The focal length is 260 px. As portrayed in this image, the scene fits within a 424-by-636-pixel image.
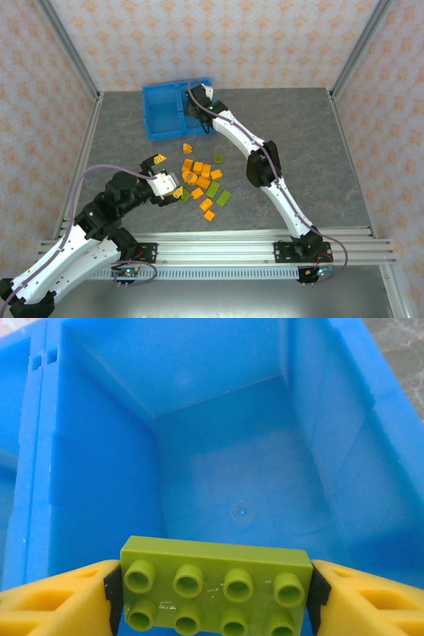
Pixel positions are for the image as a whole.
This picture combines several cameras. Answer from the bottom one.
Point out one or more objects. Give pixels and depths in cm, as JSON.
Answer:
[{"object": "lime-green eight-stud lego", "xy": [215, 580], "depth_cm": 8.7}]

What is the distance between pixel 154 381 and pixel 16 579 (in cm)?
16.0

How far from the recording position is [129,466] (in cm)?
18.1

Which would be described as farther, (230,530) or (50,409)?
(230,530)

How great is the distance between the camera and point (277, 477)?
198 mm

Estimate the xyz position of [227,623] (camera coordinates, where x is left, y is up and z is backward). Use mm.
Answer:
(-4, -49, -86)

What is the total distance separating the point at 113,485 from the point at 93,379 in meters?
0.071

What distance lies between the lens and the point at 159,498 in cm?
21.4

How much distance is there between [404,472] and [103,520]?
0.134m

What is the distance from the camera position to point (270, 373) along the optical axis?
0.727ft

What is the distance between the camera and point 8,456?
0.253 metres

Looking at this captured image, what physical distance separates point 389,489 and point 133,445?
0.163 metres

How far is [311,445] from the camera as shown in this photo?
19.3 centimetres

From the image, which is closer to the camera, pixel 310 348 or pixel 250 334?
pixel 310 348

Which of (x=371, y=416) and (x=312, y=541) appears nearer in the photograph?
(x=371, y=416)

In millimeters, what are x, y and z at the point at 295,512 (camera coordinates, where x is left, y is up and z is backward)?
(-58, -28, -186)

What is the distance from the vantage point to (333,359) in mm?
114

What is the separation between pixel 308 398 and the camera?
0.169 metres
